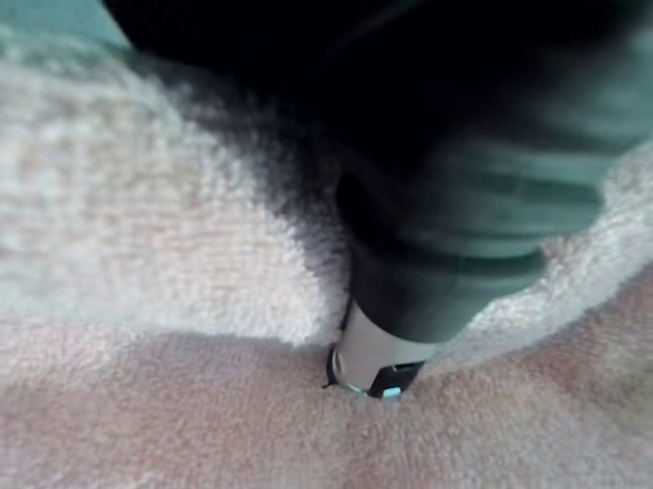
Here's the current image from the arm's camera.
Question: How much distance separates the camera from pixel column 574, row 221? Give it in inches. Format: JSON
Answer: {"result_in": 2.9}

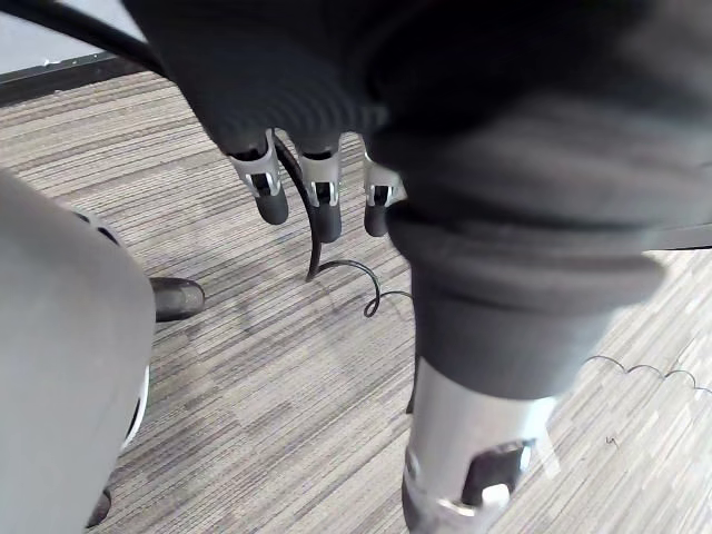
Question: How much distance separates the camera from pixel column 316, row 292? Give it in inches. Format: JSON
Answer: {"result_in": 25.8}

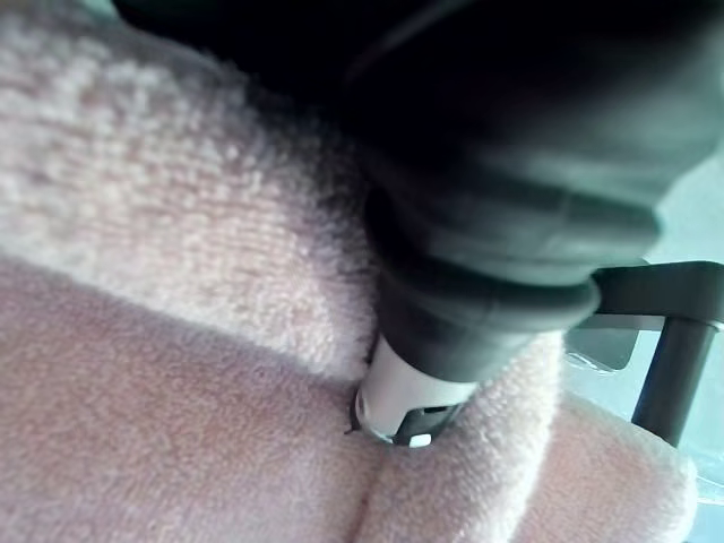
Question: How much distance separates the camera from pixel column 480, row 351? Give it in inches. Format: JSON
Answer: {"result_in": 3.6}

